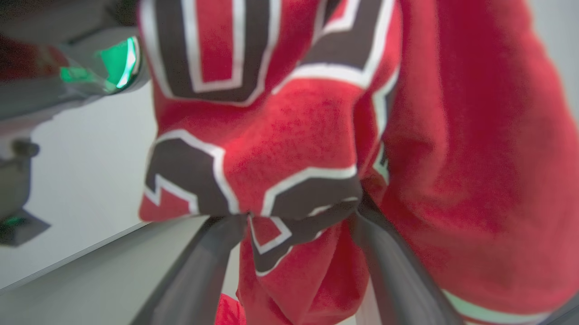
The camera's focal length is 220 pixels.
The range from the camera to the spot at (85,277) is 53.0 centimetres.
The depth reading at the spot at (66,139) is 41.1 centimetres.
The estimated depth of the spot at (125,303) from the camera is 50.5 centimetres.
